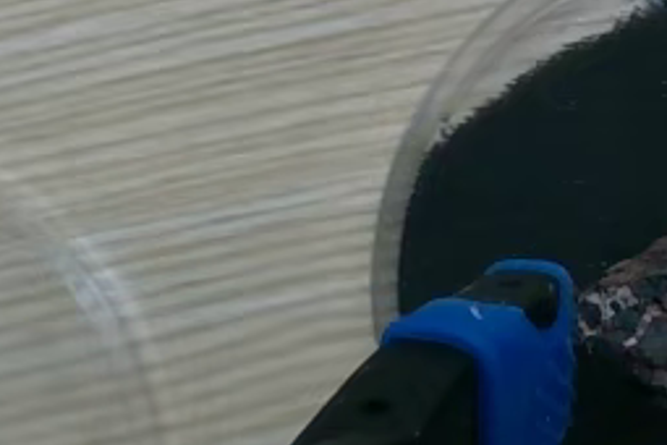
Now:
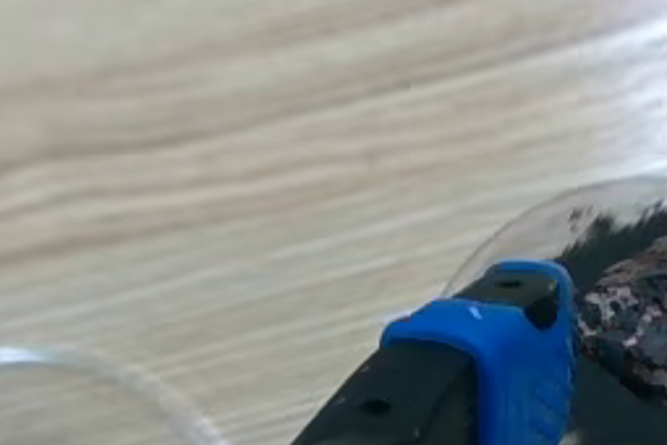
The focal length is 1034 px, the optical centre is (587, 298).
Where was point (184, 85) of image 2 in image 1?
out of view
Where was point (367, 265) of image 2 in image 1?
[317, 29]
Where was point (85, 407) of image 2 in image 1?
out of view
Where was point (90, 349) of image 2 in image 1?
out of view
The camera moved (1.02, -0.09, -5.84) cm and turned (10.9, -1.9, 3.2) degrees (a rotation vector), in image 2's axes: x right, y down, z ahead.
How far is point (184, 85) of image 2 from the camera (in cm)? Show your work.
Match in image 1: out of view, so can't triangulate
Depth by eye ≈ 21.4 cm
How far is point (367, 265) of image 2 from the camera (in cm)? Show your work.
Match in image 1: (317, 29)
Lens distortion: small
Without the rotation = (317, 29) rotated by (-10.9, 1.9, -3.2) degrees = (352, 246)
Shift in y = 246 − 265 = -19 px
Pixels from centre = 246 − 298 = -52 px
Depth = (focal length × move down − pixels from centre × move ahead) ÷ shift = (1034 × (-0.09) − (-52) × (-5.84)) ÷ (-19) = (-93.06 − 303.68) ÷ (-19) = -396.74 ÷ (-19) = 20.9 cm
